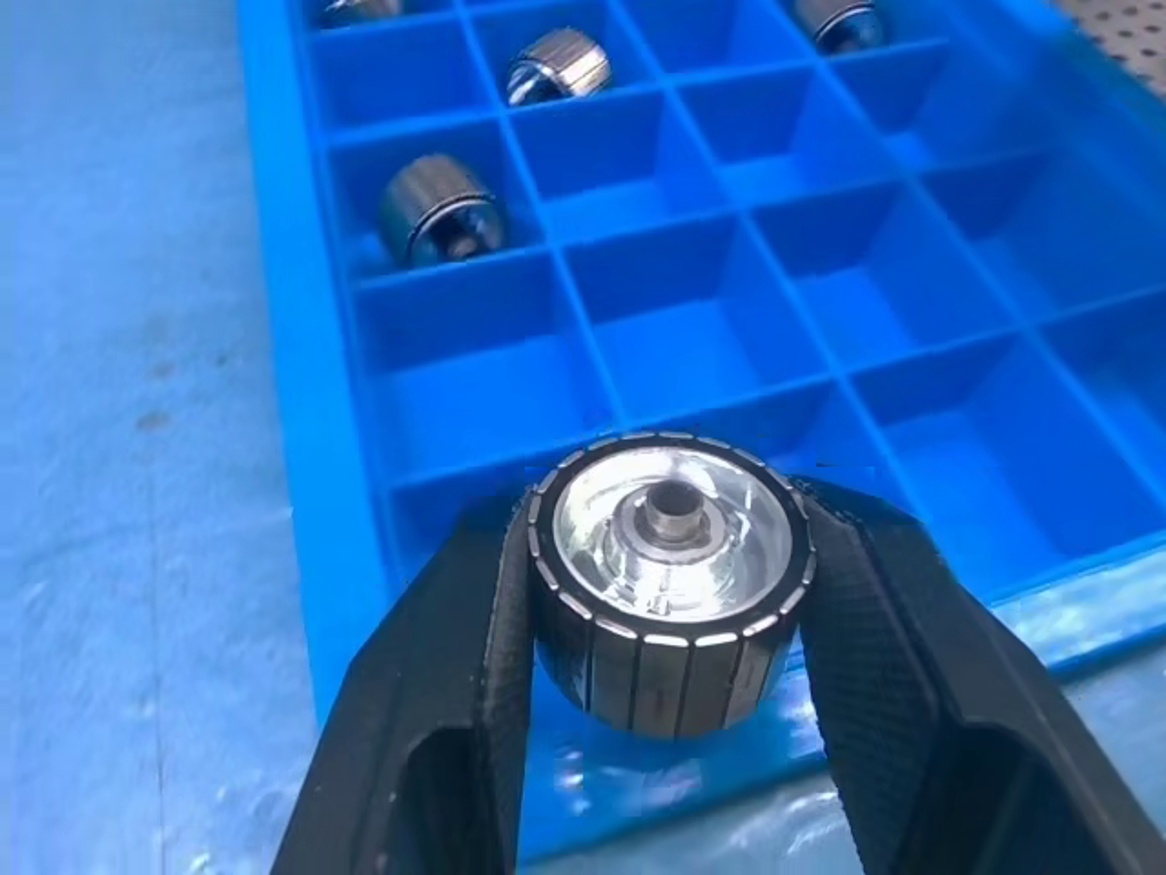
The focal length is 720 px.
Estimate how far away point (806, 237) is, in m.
0.201
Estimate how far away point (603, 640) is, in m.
0.083
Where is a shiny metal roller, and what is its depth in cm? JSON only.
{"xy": [675, 556], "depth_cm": 8.8}
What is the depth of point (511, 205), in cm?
21.2
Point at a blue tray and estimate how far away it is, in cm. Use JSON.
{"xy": [957, 369], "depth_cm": 17.4}
